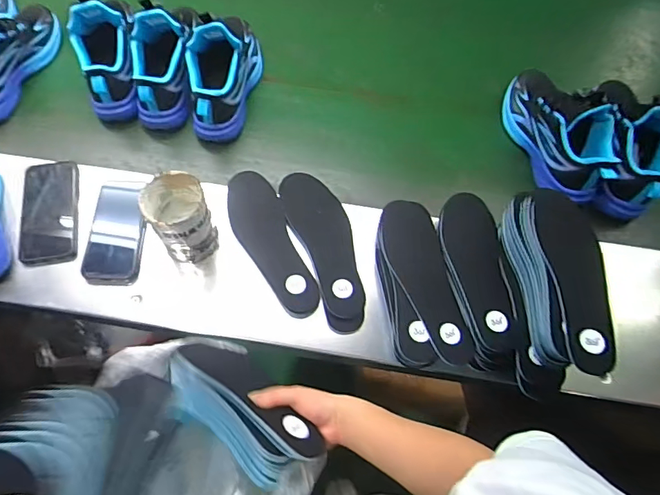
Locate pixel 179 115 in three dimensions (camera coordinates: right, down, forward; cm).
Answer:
(-25.5, -22.4, 76.3)

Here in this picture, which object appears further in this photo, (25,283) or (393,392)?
(393,392)

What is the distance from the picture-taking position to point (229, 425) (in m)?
0.507

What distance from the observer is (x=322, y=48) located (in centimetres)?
112.9

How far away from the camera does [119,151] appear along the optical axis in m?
0.792

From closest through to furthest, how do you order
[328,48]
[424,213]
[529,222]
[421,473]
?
[421,473] < [529,222] < [424,213] < [328,48]

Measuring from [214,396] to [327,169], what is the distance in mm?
412

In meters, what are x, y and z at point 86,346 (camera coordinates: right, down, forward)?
(-0.530, 0.216, 0.965)

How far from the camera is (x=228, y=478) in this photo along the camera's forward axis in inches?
19.53

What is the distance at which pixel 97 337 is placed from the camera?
1004mm

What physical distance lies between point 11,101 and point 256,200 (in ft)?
1.535

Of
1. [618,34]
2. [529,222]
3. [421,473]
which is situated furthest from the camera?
[618,34]

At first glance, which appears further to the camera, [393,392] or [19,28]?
[393,392]

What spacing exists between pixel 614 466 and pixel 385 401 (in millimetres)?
471

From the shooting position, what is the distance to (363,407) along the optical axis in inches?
19.81

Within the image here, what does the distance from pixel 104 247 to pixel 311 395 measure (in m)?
0.367

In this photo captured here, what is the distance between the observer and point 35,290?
25.18 inches

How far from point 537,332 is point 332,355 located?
26.3cm

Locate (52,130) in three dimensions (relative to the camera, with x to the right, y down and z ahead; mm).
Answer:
(-492, -208, 785)

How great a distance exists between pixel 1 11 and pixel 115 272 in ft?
1.933

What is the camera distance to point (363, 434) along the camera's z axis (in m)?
0.494

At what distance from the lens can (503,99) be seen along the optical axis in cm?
82.7
